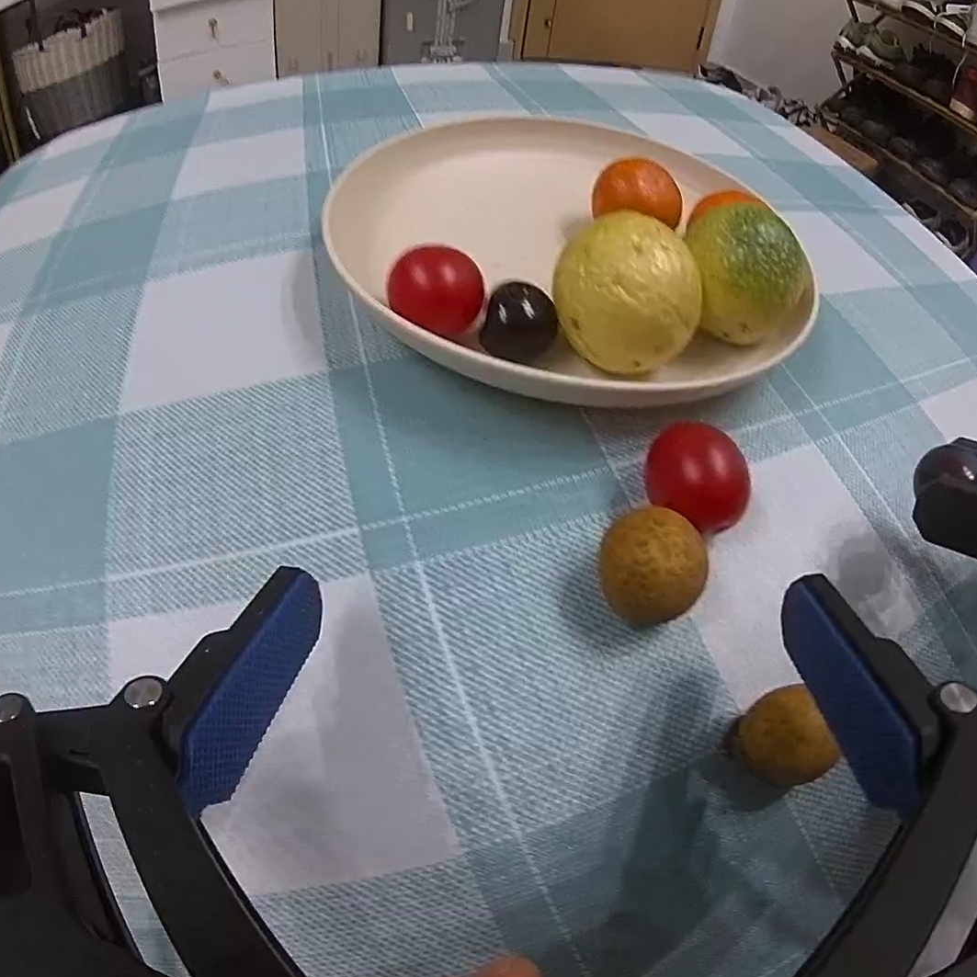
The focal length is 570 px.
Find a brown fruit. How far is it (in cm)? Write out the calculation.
Pixel: (653, 555)
Edge pixels: (598, 576), (706, 554)
Size in the image = sqrt((706 - 598)**2 + (576 - 554)**2) = 110 px
Actual size ~ 2.5 cm
Depth = focal length * actual size / size in the image = 570 * 2.5 / 110 = 13.0 cm
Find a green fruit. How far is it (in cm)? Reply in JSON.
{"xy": [750, 260], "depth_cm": 17.2}
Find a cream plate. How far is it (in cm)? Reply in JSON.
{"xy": [500, 189], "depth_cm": 25.3}
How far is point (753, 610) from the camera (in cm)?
14.1
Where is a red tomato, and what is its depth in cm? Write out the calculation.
Pixel: (694, 463)
Edge pixels: (650, 446), (747, 502)
Size in the image = sqrt((747 - 650)**2 + (502 - 446)**2) = 112 px
Actual size ~ 3.0 cm
Depth = focal length * actual size / size in the image = 570 * 3.0 / 112 = 15.3 cm
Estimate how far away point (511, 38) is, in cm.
182.8
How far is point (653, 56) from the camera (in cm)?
207.1
